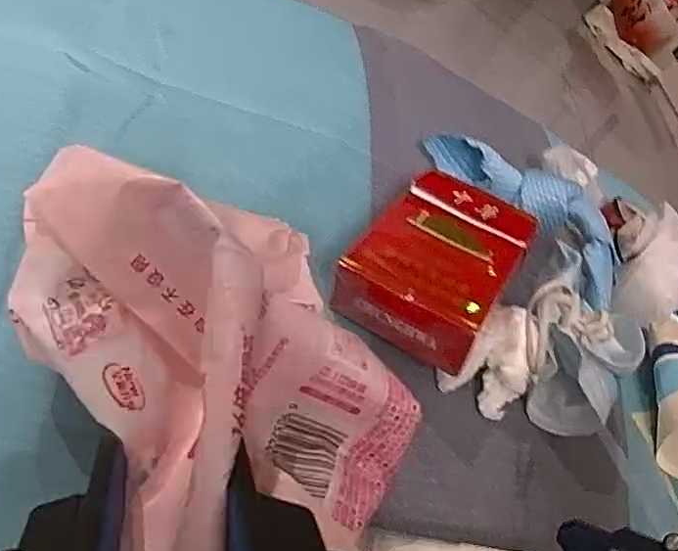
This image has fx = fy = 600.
- For this image, determine the depth of the spot at pixel (288, 368).
[A] 0.048 m
[B] 0.077 m
[C] 0.123 m
[D] 0.030 m
- [C]
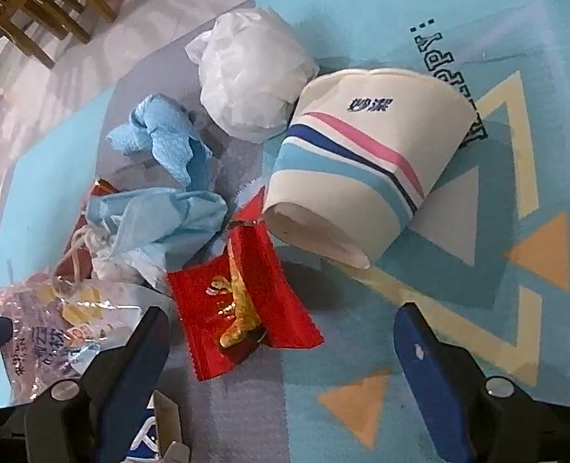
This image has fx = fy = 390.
- For this image, determine the depth of the spot at pixel (433, 207).
[A] 0.711 m
[B] 1.456 m
[C] 0.170 m
[D] 0.347 m
- [C]
